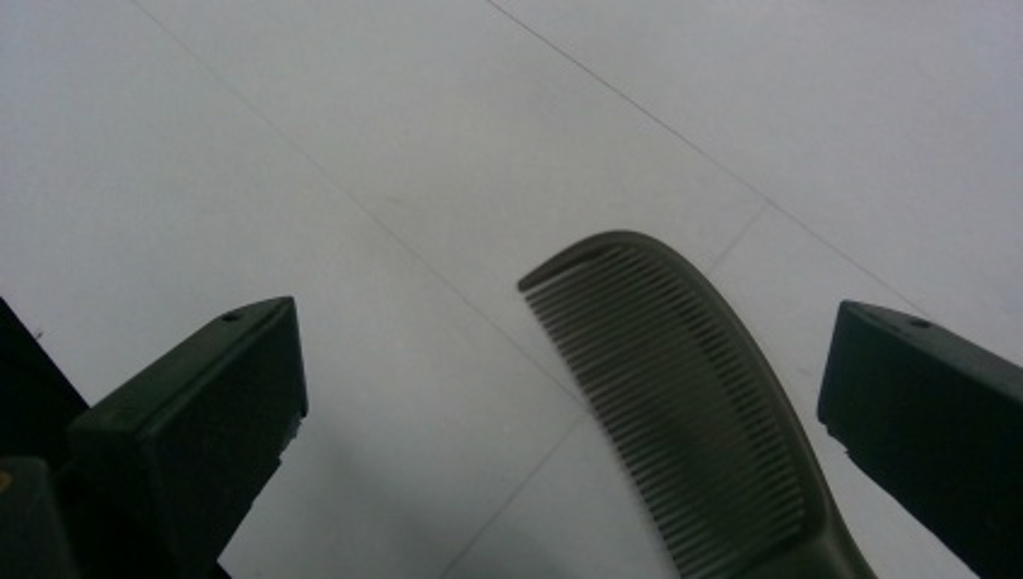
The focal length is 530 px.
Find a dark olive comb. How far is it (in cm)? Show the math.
Location: (688, 399)
Opposite edges: (623, 467), (779, 380)
Span in the image = sqrt((779 - 623)^2 + (467 - 380)^2) = 179 px
Actual span: about 5.4 cm
Depth = focal length * actual span / span in the image = 530 * 5.4 / 179 = 16.0 cm
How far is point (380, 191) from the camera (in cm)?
18.5
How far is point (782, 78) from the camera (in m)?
0.19
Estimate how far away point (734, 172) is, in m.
0.18
